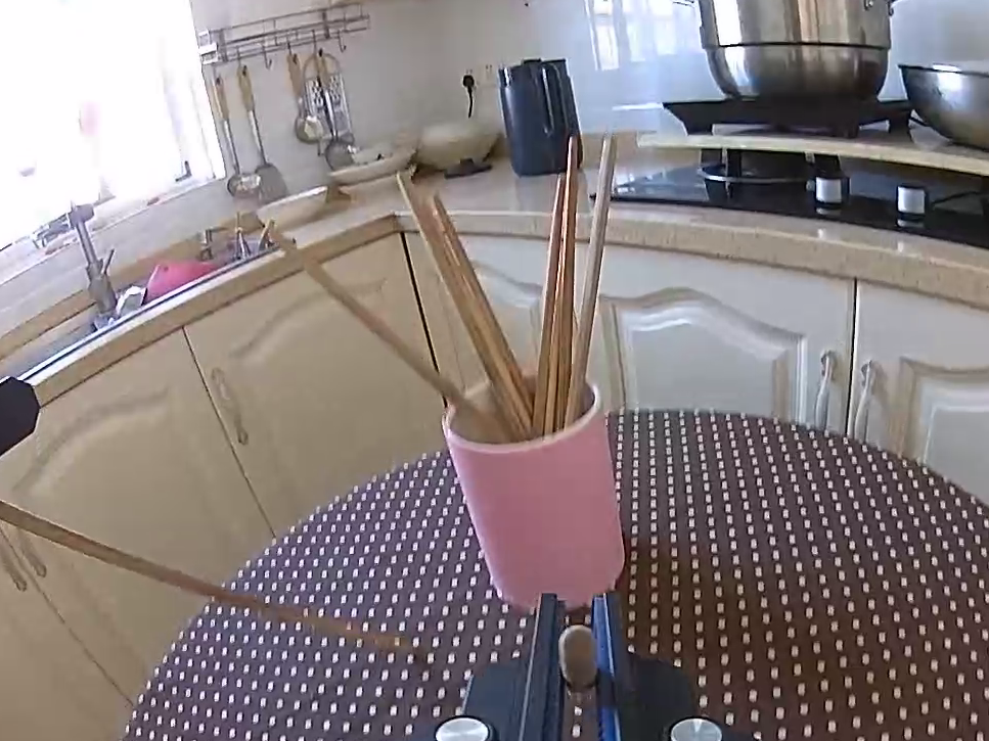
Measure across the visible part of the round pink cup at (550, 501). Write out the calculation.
Real size ~ 7.6 cm
Opposite edges: (470, 514), (616, 492)
Size in the image = sqrt((616 - 470)**2 + (514 - 492)**2) = 148 px
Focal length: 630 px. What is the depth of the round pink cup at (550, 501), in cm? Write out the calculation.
Distance from the camera = focal length * real size / size in the image = 630 * 7.6 / 148 = 32.4 cm
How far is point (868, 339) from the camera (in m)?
0.593
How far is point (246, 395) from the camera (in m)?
0.942
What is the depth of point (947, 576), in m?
0.313
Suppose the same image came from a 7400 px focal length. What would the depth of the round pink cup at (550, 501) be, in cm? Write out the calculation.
Distance from the camera = focal length * real size / size in the image = 7400 * 7.6 / 148 = 380.0 cm
